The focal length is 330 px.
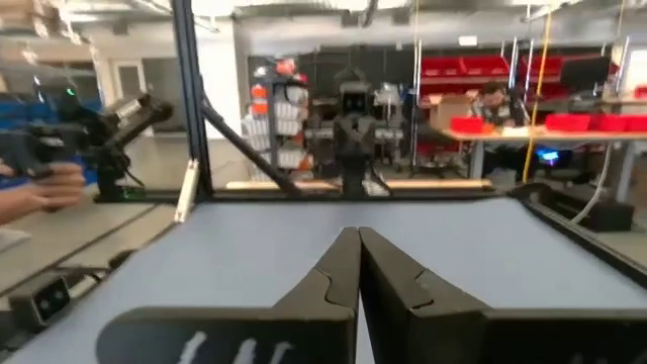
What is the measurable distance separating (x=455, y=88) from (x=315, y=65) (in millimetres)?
1678

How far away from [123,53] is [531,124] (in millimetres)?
4677

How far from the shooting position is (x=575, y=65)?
3.478 m

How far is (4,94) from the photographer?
297.6 cm

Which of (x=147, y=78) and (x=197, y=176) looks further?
(x=147, y=78)

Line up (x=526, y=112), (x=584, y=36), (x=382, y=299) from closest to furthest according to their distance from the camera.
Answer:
1. (x=382, y=299)
2. (x=526, y=112)
3. (x=584, y=36)

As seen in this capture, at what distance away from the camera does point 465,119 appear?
7.804ft

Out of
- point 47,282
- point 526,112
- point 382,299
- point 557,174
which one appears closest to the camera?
point 382,299

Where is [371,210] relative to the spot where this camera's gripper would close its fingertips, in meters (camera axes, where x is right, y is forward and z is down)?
(0.087, 0.581, 0.040)

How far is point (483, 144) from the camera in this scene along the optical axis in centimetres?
257.2

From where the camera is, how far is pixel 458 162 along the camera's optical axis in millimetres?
3817

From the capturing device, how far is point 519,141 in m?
2.225

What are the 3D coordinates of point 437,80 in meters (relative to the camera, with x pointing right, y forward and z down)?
(1.295, 3.770, -1.190)

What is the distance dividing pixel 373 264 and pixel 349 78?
58.4 centimetres

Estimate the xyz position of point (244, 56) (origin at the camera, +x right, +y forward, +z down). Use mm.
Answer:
(-1064, 4264, -1664)

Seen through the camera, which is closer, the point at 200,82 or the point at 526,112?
the point at 200,82

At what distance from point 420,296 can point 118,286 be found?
19.55 inches

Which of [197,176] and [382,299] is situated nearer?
[382,299]

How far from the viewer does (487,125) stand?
7.859ft

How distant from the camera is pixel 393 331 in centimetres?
6.7

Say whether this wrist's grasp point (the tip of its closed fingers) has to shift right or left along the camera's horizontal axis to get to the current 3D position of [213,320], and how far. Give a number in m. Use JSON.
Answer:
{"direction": "left", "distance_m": 0.022}

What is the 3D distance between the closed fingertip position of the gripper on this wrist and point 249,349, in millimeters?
76

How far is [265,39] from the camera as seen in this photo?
4198 mm

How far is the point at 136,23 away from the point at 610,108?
213.89 inches

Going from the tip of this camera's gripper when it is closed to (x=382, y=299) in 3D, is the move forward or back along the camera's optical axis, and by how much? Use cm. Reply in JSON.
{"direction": "back", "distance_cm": 3.5}

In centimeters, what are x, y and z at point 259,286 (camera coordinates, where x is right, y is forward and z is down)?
(-8.8, 43.5, 13.8)

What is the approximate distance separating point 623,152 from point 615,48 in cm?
229.1
